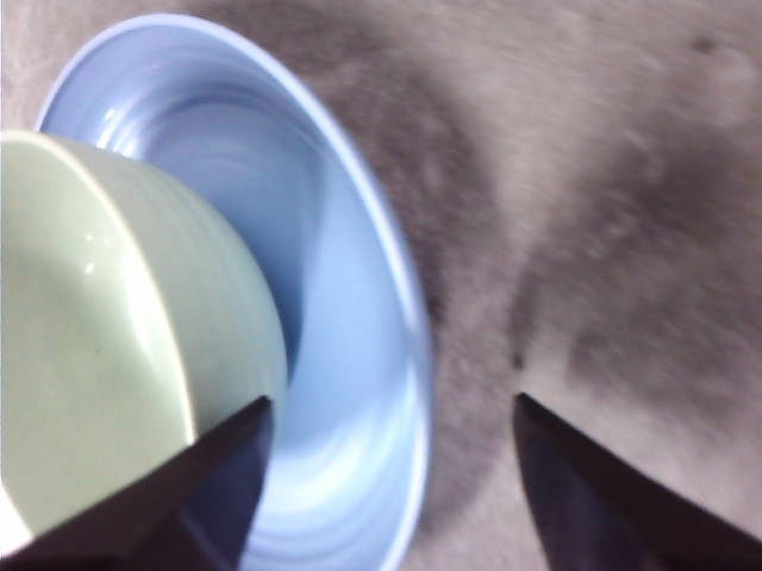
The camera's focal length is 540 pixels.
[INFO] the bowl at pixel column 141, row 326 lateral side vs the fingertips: Left.
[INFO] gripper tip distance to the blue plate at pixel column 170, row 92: 5.2 inches.
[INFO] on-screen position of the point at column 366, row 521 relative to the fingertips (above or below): Below.
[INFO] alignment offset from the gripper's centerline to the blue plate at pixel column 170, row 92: Left 2.9 inches, then up 2.6 inches.
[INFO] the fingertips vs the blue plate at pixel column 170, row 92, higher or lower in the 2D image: Lower.
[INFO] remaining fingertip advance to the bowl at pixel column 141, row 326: 3.1 inches.
